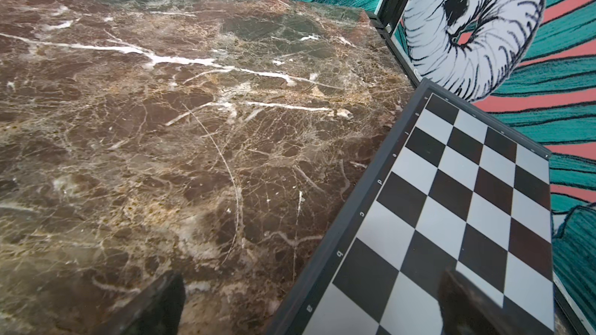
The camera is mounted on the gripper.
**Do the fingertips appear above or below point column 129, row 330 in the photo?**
above

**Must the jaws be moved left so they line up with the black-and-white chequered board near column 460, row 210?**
no

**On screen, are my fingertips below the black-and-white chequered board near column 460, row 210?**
yes

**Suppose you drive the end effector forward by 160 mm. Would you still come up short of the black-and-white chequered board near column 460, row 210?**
no

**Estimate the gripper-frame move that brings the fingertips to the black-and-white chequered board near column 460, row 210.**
right: 100 mm, then down: 29 mm, then forward: 69 mm

